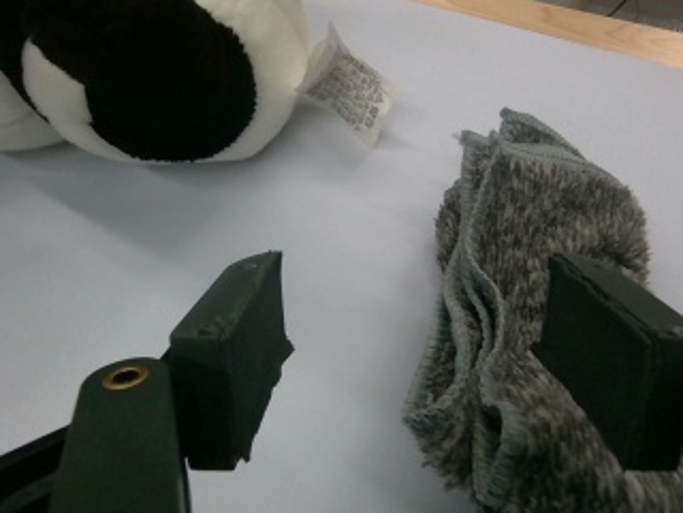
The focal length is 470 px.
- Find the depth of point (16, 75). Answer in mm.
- 205 mm
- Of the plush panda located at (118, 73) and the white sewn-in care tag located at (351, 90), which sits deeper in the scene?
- the white sewn-in care tag
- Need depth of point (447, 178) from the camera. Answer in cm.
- 22.9 cm
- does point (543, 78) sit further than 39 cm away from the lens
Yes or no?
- no
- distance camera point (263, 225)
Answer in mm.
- 228 mm
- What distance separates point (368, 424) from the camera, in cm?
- 16.9 cm
